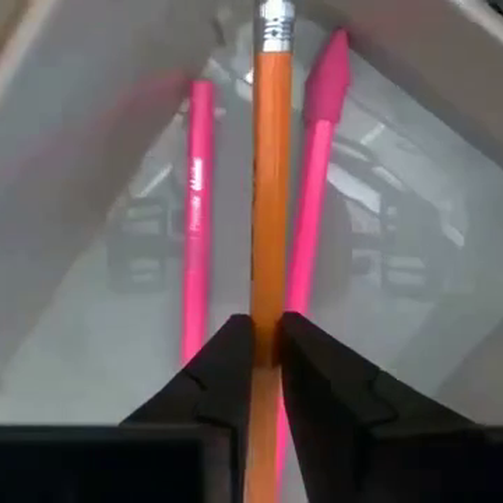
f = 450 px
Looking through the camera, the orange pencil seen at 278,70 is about 7.8 cm away.
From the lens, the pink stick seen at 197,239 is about 13.8 cm away.
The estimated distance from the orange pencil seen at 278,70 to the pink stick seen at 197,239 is 6.8 cm.
